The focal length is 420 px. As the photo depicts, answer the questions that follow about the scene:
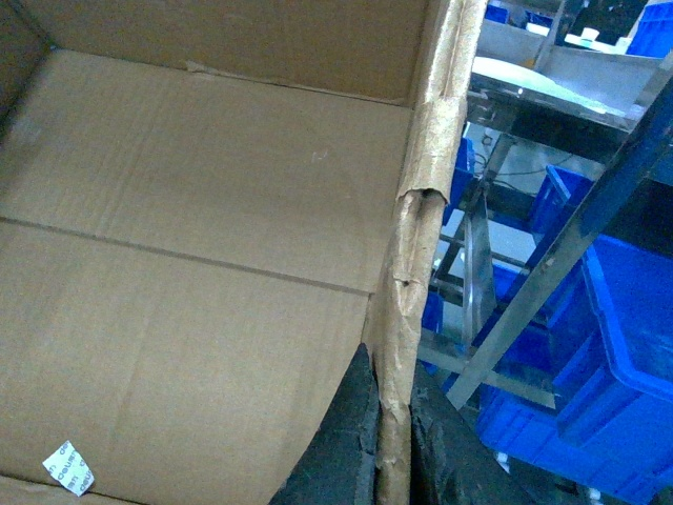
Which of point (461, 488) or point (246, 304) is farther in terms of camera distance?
point (246, 304)

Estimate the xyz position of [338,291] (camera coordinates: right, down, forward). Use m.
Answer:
(-0.003, 0.020, 0.275)

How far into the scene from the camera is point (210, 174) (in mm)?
301

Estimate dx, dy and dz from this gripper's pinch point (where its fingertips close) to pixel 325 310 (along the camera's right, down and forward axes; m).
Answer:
(-0.020, 0.009, 0.169)

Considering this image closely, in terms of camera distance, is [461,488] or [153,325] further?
[153,325]

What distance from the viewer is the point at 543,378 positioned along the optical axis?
702mm

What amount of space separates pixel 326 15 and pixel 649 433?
62.4cm

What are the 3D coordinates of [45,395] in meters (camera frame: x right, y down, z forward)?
(-0.176, 0.080, 0.250)

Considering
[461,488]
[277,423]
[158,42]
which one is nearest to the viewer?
[461,488]

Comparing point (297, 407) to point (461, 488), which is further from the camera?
point (297, 407)

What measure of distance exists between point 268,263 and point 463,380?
1.847ft

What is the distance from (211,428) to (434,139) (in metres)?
0.219

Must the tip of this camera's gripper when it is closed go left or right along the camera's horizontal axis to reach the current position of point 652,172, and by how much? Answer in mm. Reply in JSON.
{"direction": "right", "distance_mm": 326}

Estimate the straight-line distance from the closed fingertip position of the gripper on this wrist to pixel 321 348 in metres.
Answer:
0.166

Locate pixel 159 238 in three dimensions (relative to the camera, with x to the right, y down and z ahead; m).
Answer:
(-0.123, -0.015, 0.284)

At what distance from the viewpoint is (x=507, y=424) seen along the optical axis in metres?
0.970

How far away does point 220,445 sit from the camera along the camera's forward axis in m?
0.244

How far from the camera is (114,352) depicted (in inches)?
10.18

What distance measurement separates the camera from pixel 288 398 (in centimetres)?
25.2

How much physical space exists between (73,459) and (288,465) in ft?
0.409

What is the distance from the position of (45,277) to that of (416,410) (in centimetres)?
28.4

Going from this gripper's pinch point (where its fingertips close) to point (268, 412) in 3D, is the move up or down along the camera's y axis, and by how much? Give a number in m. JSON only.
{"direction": "down", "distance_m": 0.067}

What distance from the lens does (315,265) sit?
28.1cm

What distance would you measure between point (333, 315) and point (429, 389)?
0.190 m

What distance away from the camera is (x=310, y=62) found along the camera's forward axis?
11.46 inches

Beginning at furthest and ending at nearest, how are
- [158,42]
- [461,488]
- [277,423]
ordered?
[158,42] → [277,423] → [461,488]

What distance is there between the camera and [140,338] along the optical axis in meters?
0.262
